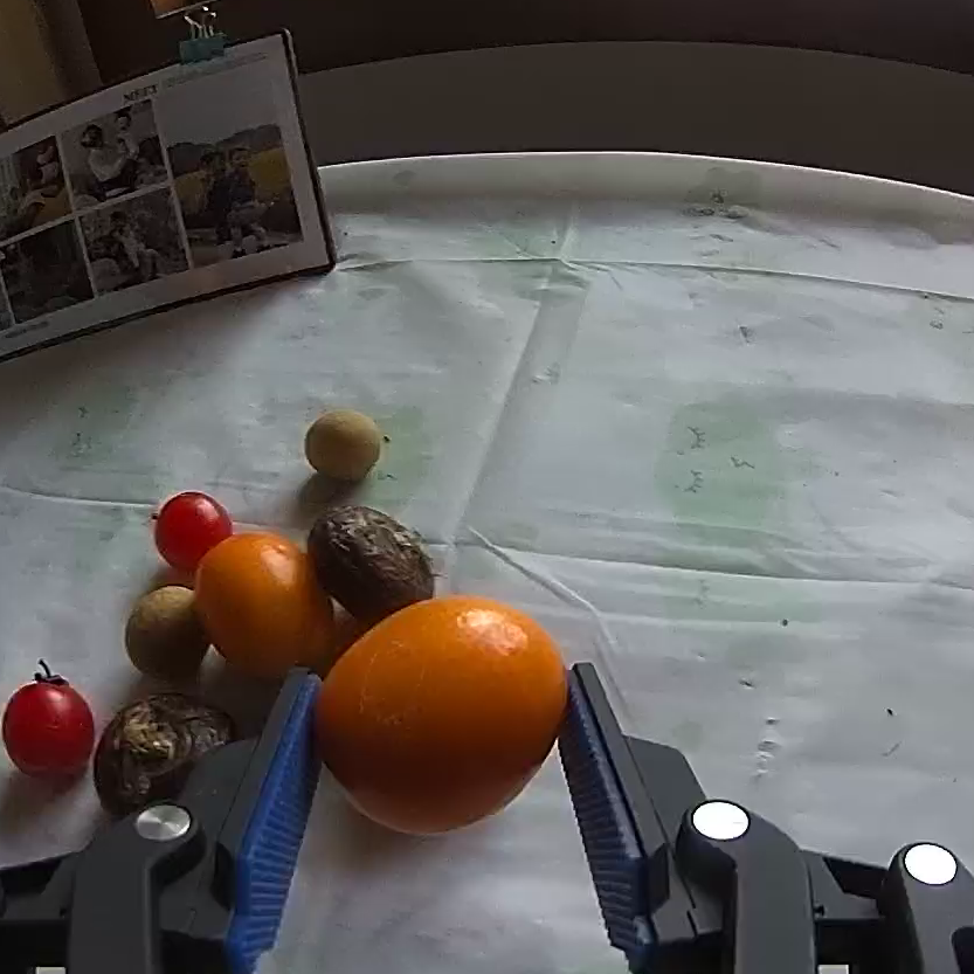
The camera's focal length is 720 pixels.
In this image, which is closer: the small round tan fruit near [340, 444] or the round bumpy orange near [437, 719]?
round bumpy orange
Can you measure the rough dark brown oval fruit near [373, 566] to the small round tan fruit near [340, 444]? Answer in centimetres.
7.4
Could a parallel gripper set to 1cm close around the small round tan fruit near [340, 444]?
No
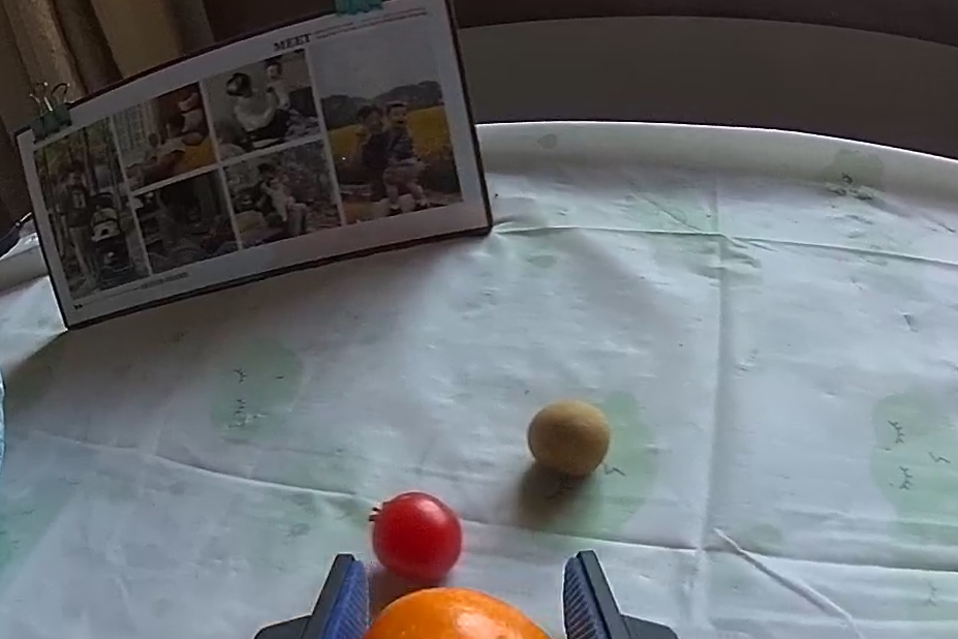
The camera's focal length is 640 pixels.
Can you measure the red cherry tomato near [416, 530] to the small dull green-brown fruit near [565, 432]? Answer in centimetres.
5.8
